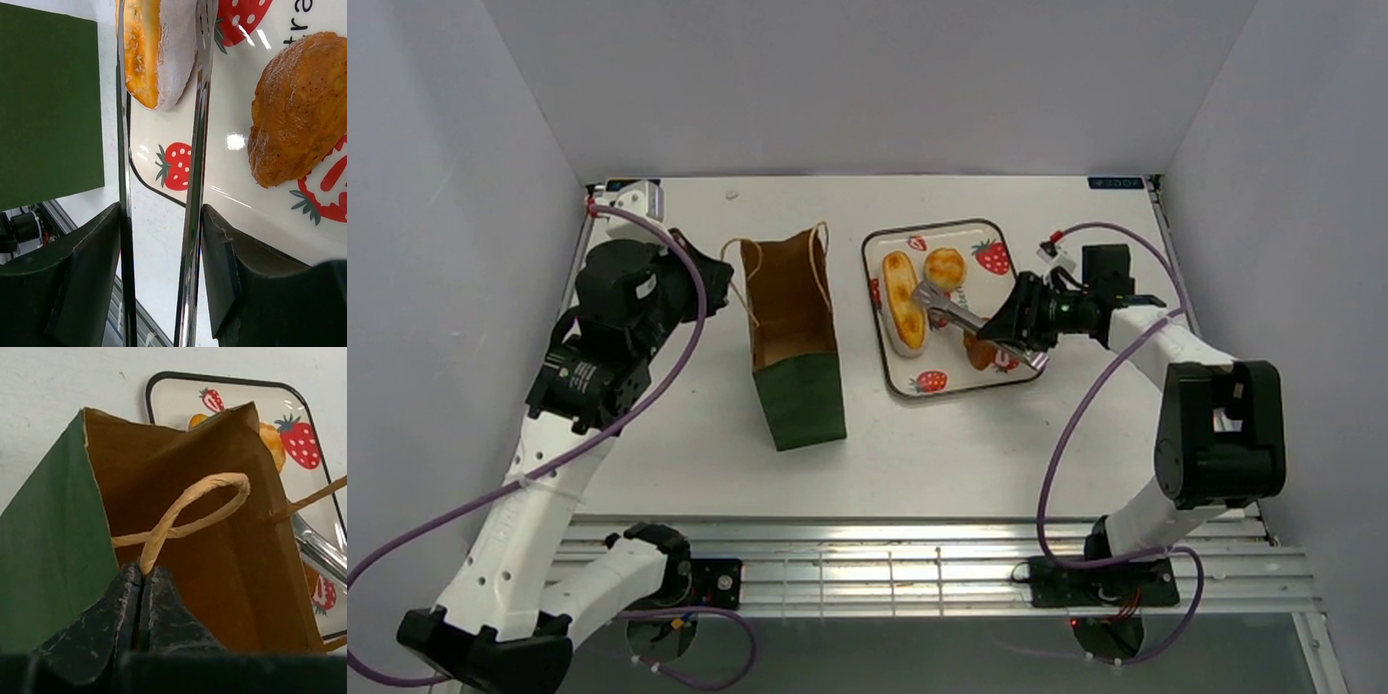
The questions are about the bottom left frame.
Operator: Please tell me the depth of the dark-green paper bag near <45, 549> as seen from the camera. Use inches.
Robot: about 11 inches
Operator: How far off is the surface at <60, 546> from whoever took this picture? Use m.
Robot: about 0.25 meters
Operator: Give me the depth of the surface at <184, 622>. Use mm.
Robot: about 96 millimeters
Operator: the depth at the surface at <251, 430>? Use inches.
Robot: about 11 inches
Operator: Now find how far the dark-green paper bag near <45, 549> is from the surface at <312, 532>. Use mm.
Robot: about 352 millimeters
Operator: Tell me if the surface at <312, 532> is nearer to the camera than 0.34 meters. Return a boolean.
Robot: false
